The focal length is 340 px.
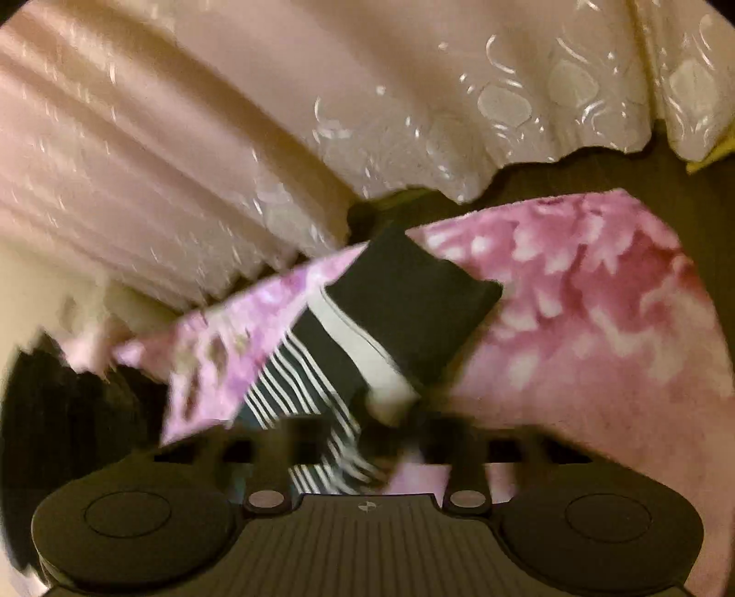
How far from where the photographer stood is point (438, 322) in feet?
0.530

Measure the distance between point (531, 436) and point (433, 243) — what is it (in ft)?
0.427

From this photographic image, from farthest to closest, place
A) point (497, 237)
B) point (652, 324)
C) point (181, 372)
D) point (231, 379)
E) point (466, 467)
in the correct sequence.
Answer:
point (181, 372)
point (231, 379)
point (497, 237)
point (652, 324)
point (466, 467)

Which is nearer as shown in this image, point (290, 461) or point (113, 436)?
point (290, 461)

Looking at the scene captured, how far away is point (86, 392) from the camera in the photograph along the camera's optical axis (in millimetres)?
305

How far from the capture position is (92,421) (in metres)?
0.305

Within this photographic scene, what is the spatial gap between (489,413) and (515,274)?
0.065 metres

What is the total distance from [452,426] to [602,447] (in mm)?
68

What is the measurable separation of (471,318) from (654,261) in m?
0.092

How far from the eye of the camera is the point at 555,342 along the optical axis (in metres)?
0.126

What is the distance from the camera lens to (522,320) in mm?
138

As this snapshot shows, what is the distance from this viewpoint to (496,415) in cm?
13.2

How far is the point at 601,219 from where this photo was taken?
12.7cm

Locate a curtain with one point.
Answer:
(322,115)

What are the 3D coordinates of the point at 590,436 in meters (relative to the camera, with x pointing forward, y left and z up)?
(0.104, -0.086, -0.043)

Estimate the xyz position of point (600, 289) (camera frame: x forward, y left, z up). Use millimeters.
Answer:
(119, -100, 14)

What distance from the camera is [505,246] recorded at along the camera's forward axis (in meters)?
0.155

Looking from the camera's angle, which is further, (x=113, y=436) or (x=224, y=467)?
(x=113, y=436)
